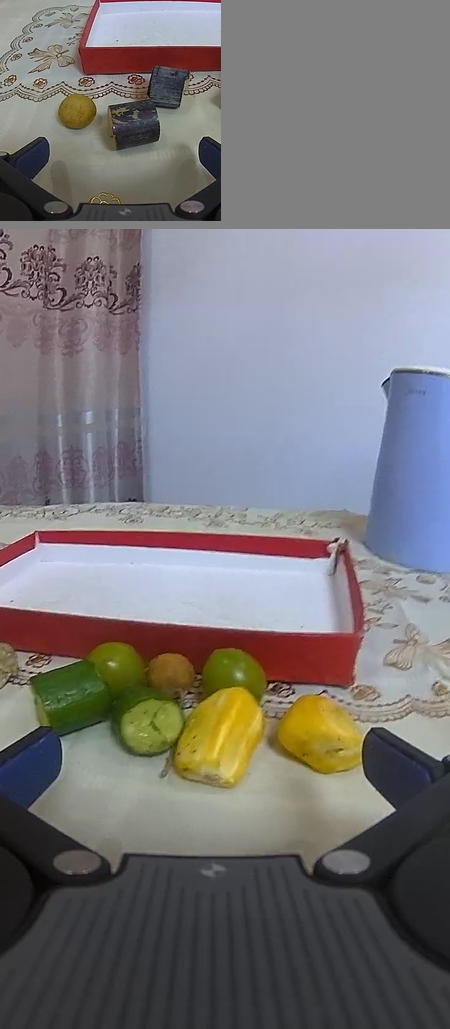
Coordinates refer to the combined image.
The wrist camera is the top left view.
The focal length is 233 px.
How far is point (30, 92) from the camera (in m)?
0.237
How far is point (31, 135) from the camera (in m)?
0.190
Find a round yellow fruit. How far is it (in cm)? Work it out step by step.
Pixel: (77, 111)
Edges: (60, 102), (92, 121)
Size in the image = √((92 - 60)² + (121 - 102)²) = 37 px
Actual size ≈ 3.1 cm
Distance = focal length × actual size / size in the image = 233 × 3.1 / 37 = 19.5 cm
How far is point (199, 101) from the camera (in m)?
0.216
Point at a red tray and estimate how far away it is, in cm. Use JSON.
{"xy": [198, 59], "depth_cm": 23.8}
